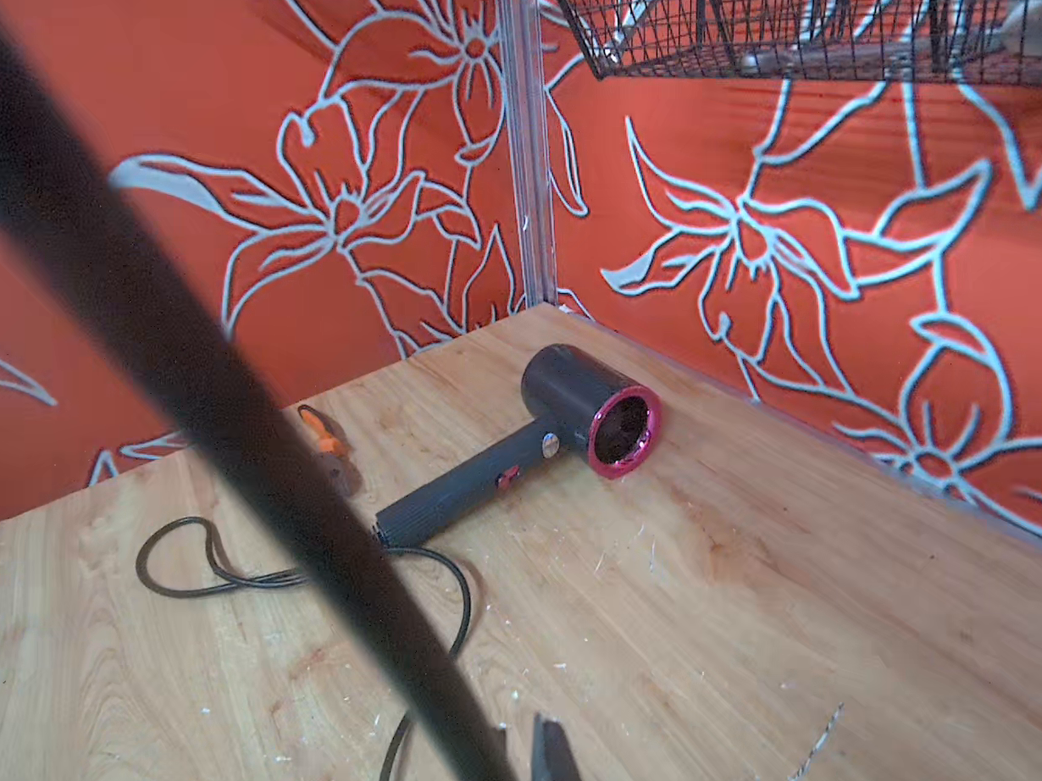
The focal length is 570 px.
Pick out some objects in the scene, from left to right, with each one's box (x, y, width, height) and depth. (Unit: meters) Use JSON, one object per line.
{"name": "orange tool", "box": [297, 404, 60, 93], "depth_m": 0.524}
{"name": "black hair dryer", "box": [376, 344, 286, 203], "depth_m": 0.454}

